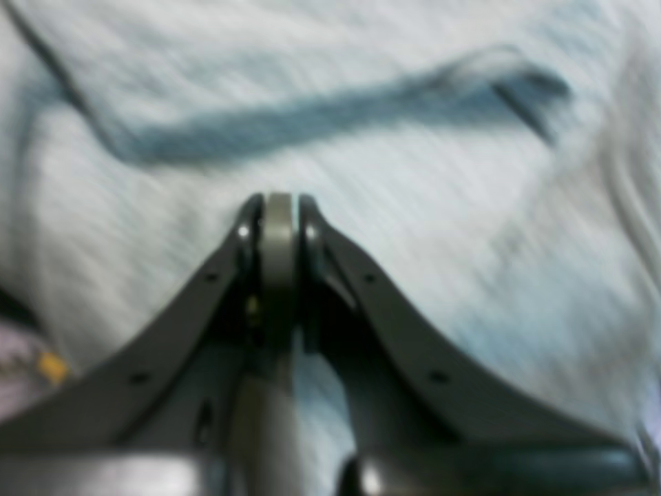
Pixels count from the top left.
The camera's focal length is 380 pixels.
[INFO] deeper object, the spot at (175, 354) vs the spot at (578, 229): The spot at (578, 229)
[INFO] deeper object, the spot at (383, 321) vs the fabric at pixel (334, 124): The fabric at pixel (334, 124)
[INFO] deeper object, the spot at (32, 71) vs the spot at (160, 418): The spot at (32, 71)
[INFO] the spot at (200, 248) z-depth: 114 mm
